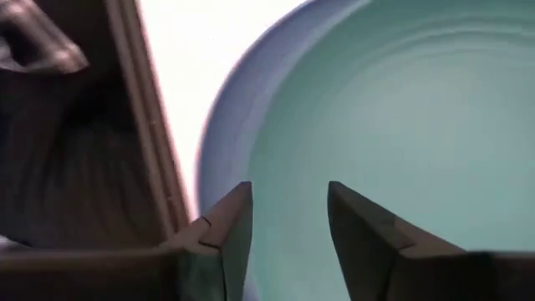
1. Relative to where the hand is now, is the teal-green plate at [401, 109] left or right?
Right.
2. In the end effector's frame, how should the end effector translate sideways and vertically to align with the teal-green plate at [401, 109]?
Right 75 millimetres / up 20 millimetres.
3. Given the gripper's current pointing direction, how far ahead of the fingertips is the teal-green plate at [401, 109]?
76 millimetres.
